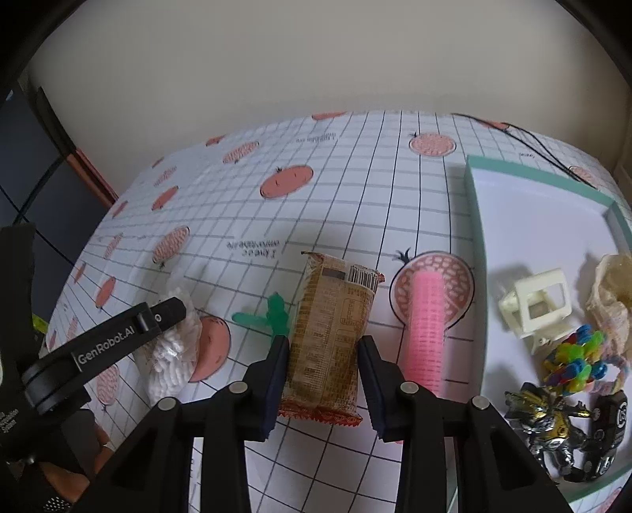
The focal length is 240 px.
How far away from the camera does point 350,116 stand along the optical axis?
1.150 feet

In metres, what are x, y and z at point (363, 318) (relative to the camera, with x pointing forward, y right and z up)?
(0.123, 0.022, -0.021)

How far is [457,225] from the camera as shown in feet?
0.61

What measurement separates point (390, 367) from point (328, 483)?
0.10m

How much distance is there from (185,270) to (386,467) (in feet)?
0.89

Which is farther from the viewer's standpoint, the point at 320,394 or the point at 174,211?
the point at 174,211

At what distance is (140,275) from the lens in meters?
0.28

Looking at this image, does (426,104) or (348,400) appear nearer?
(348,400)

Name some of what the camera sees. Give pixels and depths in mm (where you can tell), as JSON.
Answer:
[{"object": "tray", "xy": [478, 245], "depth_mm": 153}, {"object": "green clip", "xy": [273, 316], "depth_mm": 183}, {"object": "swab bag", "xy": [174, 347], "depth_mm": 142}, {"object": "colourful toy", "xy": [577, 359]}, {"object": "brown snack packet", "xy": [332, 339], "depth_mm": 115}, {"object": "pink hair roller", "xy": [427, 328], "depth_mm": 130}]

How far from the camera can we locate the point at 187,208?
0.33 m

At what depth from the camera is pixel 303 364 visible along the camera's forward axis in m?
0.11

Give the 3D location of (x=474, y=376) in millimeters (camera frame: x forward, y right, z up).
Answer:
(117, 93, -59)

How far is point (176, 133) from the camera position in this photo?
544 millimetres

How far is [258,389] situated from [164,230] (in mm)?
349

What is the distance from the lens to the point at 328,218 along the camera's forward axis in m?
0.23

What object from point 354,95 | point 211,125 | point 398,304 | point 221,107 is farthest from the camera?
point 211,125

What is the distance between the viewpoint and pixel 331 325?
11.8cm

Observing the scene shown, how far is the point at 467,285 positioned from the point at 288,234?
0.17m
